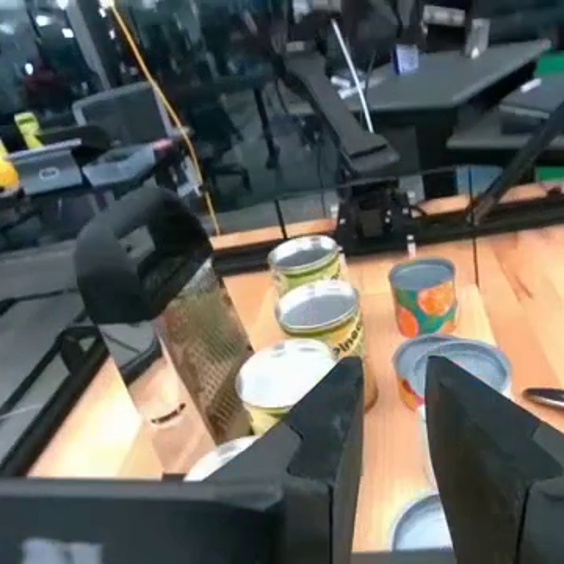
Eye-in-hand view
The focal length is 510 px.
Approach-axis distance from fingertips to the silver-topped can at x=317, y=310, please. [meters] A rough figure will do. around 0.26 m
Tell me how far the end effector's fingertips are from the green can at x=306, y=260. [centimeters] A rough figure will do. around 37 cm
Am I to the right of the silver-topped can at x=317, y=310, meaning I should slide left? yes
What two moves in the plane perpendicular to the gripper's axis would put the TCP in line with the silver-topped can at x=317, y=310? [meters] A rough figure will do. left 0.03 m and down 0.09 m
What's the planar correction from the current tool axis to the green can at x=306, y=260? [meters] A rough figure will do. left 0.05 m and down 0.08 m
